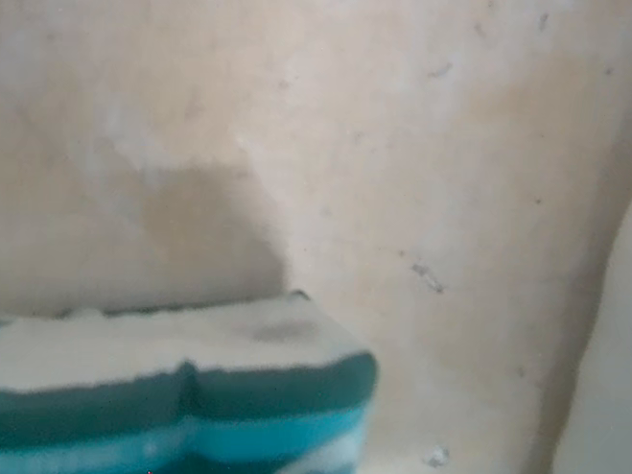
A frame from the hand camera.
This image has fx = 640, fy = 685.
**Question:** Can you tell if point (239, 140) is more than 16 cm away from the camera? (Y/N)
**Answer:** N

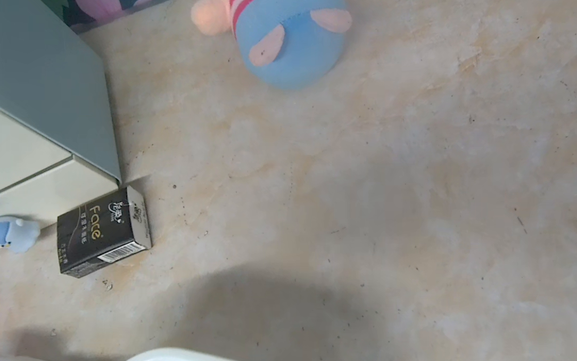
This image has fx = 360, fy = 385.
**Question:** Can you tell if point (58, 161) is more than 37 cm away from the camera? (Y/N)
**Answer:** N

